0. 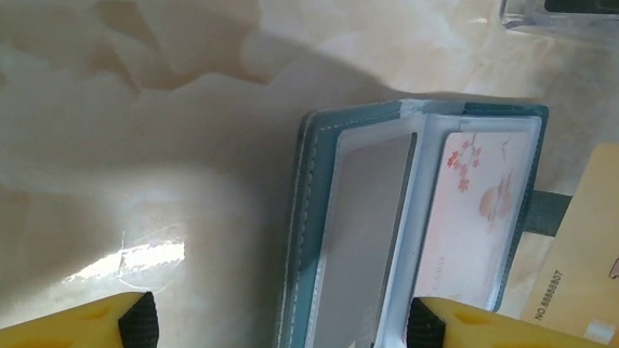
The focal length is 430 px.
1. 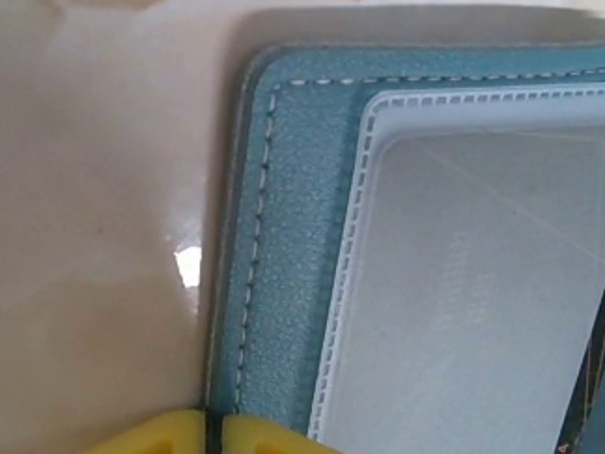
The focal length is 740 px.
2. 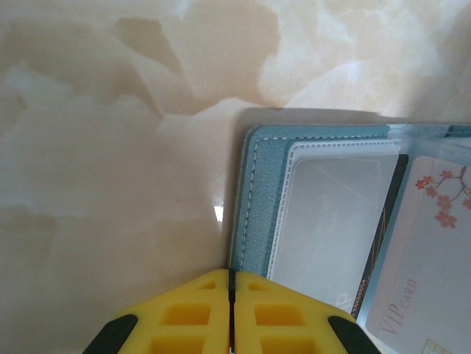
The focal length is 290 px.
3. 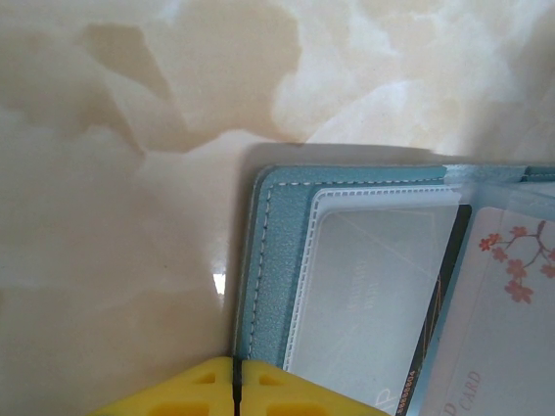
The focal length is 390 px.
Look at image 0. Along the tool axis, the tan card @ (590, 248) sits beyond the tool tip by 7 cm.
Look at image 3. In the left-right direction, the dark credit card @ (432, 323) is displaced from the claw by 6 cm to the right.
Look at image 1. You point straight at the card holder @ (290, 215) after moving 1 cm to the right and 3 cm up.
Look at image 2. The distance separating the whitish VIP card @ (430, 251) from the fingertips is 8 cm.
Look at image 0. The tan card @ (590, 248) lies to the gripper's right.
